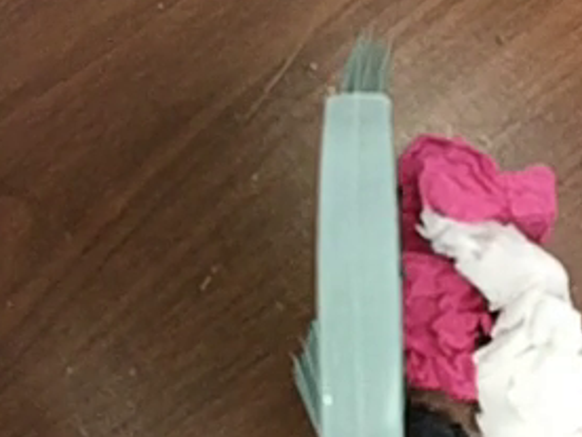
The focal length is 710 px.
Operator: Please tell me the depth of the spot at <473, 140> as seen from the camera.
Robot: 19.5cm
Operator: Where along the depth axis is the spot at <414, 13>, counting from the camera?
Robot: 20.1cm
Operator: How far from the camera would you say the spot at <410, 127> is?
Robot: 19.7cm
Operator: please estimate depth for the spot at <456, 104>
Robot: 19.7cm
Operator: How far away from the viewer does the spot at <180, 98> sit?
Robot: 20.8cm
Operator: How far apart, point to point, are the spot at <410, 127> and the spot at <456, 104>?
Robot: 1.5cm
